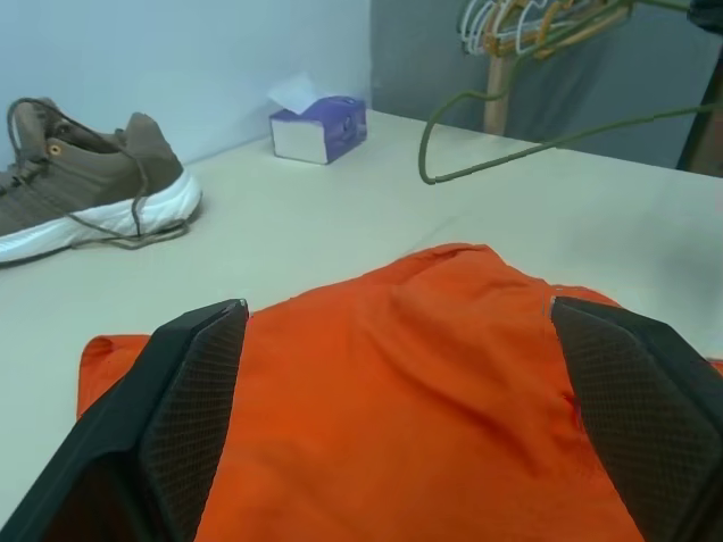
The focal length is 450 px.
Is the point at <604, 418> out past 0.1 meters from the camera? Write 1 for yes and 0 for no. 0
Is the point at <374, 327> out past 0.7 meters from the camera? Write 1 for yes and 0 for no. 0
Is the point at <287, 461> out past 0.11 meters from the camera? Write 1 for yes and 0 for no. 1
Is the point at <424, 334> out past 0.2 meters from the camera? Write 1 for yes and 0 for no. 1
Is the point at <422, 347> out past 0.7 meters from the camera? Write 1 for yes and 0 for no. 0
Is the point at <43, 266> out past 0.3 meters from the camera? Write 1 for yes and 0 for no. 1
